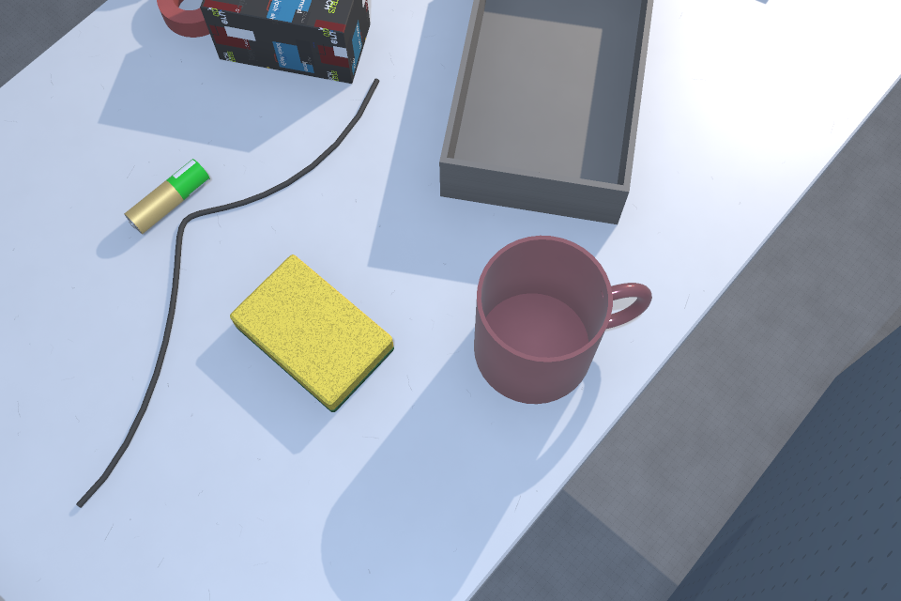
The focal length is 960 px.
[request] How far is the sponge near (313, 332) from me, looking through this camera? Reply in plain English.
[reply] Its depth is about 70.8 cm.
[request] From this vantage point, how far off is the mug near (545, 316)? Reply in plain English.
[reply] Estimated at 73.4 cm.
[request] Depth to the battery near (167, 196), please. Reply in plain English.
[reply] The depth is 75.6 cm.
[request] Estimate how far from the lens point (516, 162) is. Reply in plain English.
[reply] 78.4 cm or so.
[request] In this image, is point (160, 202) over 200 cm away from the camera? (yes/no)
[reply] No.
